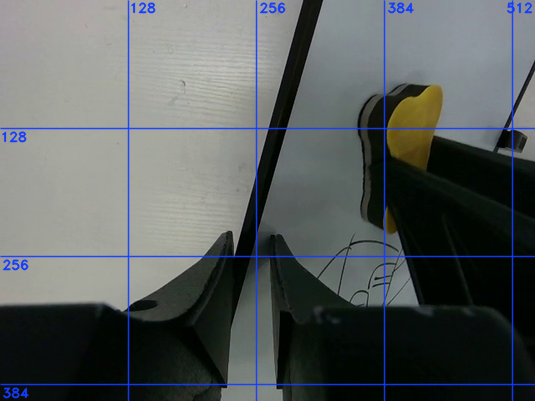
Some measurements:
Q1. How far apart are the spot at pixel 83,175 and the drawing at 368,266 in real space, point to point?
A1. 24cm

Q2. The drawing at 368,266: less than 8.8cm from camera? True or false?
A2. False

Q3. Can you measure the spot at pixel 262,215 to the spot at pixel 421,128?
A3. 8cm

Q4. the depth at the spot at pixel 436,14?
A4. 16cm

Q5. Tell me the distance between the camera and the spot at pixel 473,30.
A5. 18cm

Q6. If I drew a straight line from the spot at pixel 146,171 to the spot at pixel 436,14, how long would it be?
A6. 23cm

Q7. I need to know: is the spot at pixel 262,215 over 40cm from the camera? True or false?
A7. False

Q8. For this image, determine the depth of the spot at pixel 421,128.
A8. 15cm

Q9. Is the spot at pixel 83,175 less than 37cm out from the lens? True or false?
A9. True

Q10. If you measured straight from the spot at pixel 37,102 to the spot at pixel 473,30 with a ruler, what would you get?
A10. 31cm

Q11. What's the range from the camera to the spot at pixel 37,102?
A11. 26cm

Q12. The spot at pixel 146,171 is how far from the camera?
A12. 28cm

